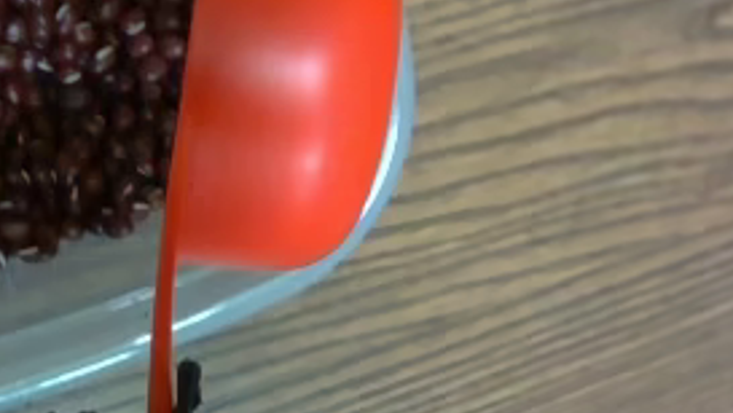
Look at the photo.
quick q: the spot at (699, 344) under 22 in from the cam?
Yes.
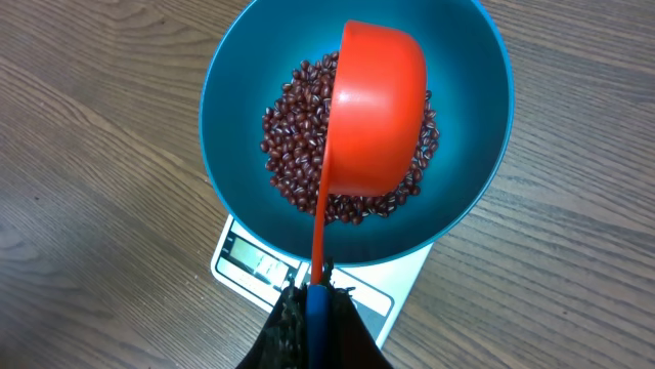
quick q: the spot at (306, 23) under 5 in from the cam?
No.
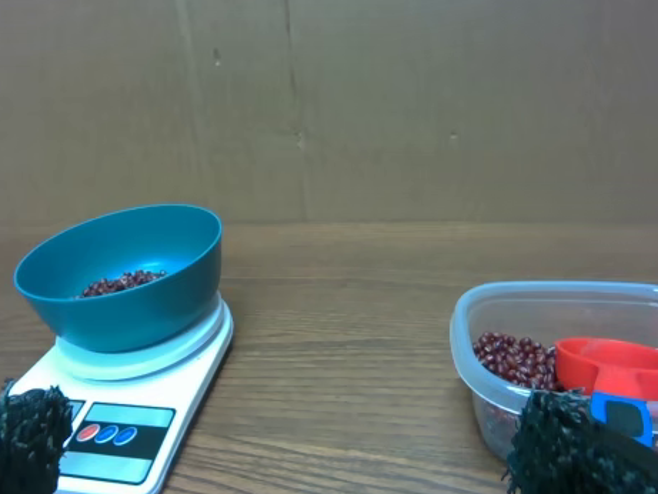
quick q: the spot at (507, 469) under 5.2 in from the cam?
No.
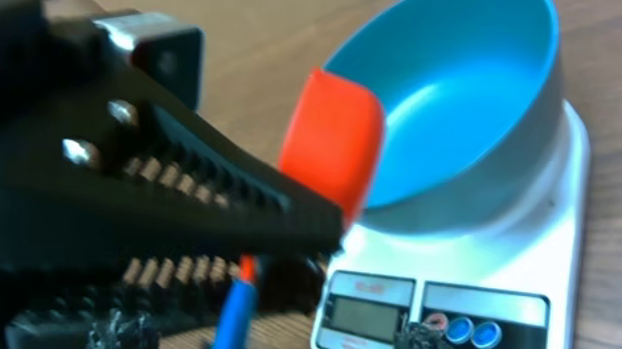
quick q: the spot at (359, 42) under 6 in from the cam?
No.
